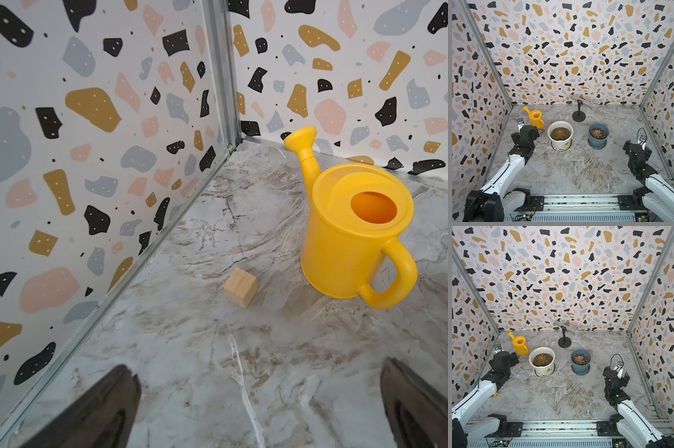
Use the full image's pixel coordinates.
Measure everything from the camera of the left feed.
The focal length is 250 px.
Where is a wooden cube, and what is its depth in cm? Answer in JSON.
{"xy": [241, 286], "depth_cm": 29.4}
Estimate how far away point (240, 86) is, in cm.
47.5
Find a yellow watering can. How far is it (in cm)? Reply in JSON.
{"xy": [350, 240], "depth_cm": 23.0}
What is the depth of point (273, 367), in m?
0.268
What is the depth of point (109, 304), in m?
0.358
